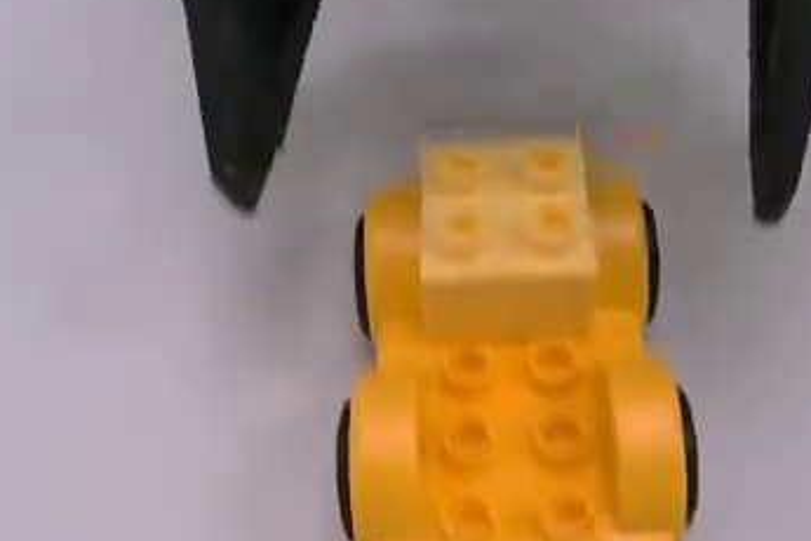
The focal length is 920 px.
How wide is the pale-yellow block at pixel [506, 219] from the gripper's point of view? 31 mm
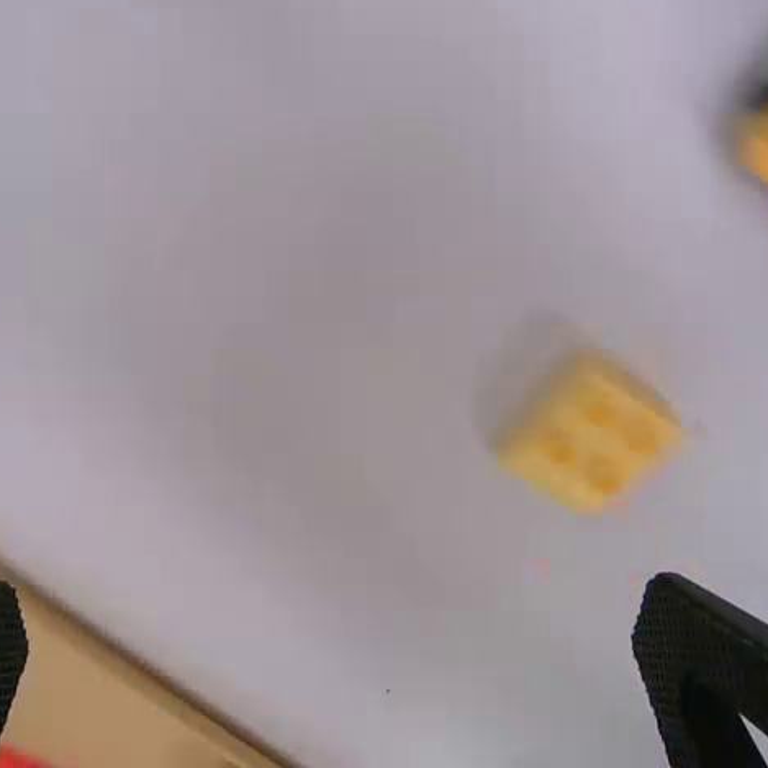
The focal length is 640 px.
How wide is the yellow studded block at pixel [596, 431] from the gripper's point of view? 36 mm
